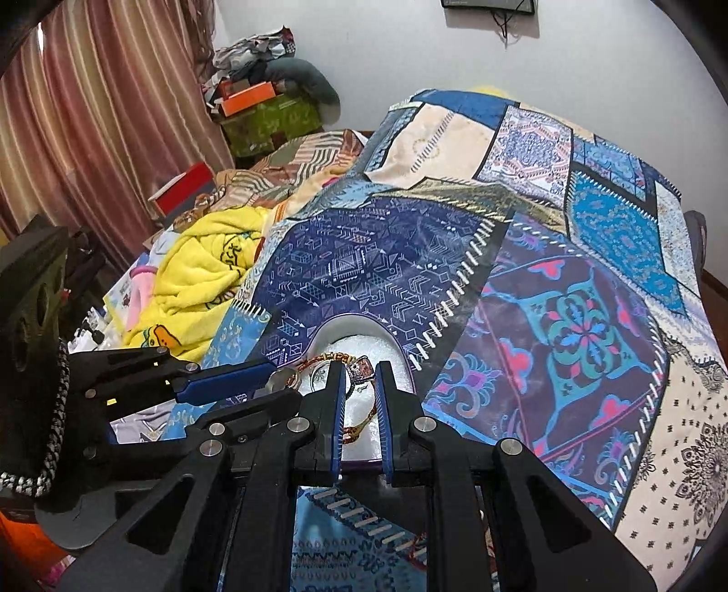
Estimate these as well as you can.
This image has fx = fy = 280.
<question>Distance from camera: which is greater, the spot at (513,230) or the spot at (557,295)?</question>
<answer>The spot at (513,230)</answer>
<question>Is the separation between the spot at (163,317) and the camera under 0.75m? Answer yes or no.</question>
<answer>Yes</answer>
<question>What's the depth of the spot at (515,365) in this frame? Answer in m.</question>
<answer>0.169m</answer>
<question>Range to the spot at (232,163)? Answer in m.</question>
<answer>1.512m</answer>
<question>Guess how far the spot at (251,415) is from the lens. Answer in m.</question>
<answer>0.115m</answer>
